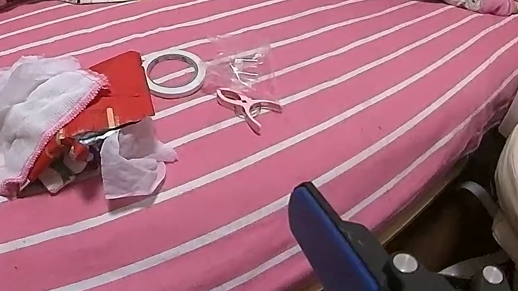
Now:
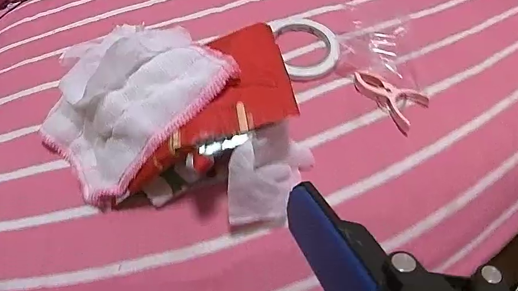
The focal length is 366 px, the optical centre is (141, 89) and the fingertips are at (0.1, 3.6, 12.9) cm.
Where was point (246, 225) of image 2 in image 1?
[120, 203]
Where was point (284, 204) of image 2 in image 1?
[151, 185]
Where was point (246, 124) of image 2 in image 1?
[113, 123]
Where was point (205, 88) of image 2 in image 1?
[82, 97]
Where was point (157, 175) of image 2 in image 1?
[49, 165]
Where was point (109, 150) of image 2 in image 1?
[14, 150]
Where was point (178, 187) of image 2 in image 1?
[67, 177]
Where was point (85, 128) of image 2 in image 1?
out of view
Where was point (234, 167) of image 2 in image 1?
[104, 154]
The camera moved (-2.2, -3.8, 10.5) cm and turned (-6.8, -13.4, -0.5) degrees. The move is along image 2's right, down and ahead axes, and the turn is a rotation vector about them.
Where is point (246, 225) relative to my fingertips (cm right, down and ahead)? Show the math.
Same point in image 1: (120, 203)
Lens distortion: too large to triangulate
Depth ~ 30.0 cm
Right of the camera ~ 9.4 cm
Down from the camera ~ 12.2 cm
From the fingertips = (right, down, depth) - fingertips = (9.4, 12.2, 30.0) - (0.1, 3.6, 12.9) = (9.3, 8.6, 17.1) cm
Between the fingers? no
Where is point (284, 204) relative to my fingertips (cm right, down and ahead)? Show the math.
Same point in image 1: (151, 185)
Lens distortion: too large to triangulate
Depth ~ 28.0 cm
Right of the camera ~ 12.1 cm
Down from the camera ~ 9.7 cm
From the fingertips = (right, down, depth) - fingertips = (12.1, 9.7, 28.0) - (0.1, 3.6, 12.9) = (12.0, 6.1, 15.1) cm
Between the fingers? no
